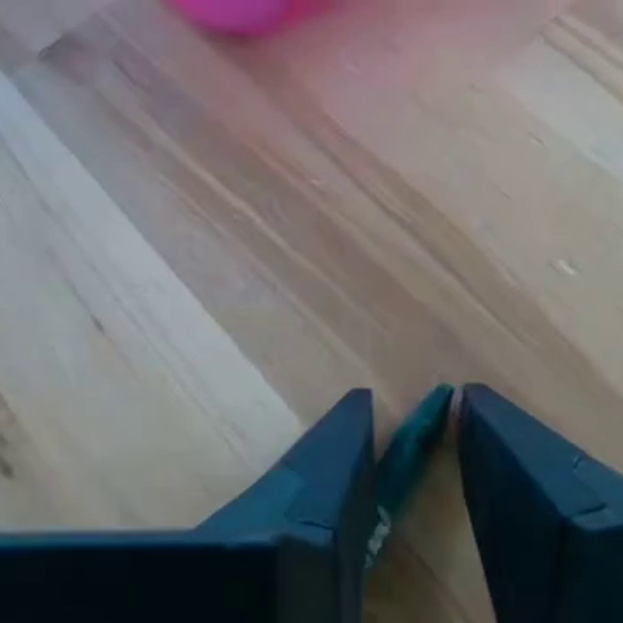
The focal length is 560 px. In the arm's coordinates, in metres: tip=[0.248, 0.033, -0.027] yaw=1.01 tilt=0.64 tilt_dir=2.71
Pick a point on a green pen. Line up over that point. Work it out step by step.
Green pen: at (411, 445)
Going straight down, the gripper lands at: (413, 410)
Gap right in the image ≈ -0.001 m
Gap up in the image ≈ -0.008 m
Image right, in the arm's axes = (cos(yaw), sin(yaw)) = (cos(1.01), sin(1.01)) = (0.532, 0.847)
Image up, in the arm's axes = (-sin(yaw), cos(yaw)) = (-0.847, 0.532)
Move = gap right × image right + gap up × image up = -0.001 × (0.532, 0.847) + (-0.008) × (-0.847, 0.532) = (0.006, -0.005) m
New position = tip + move = (0.248, 0.033) + (0.006, -0.005) = (0.254, 0.028) m
Length of the move = √(0.006² + (-0.005)²) = 0.008 m
Lined up before moving (within 0.02 m)? 0.008 < 0.02, so yes
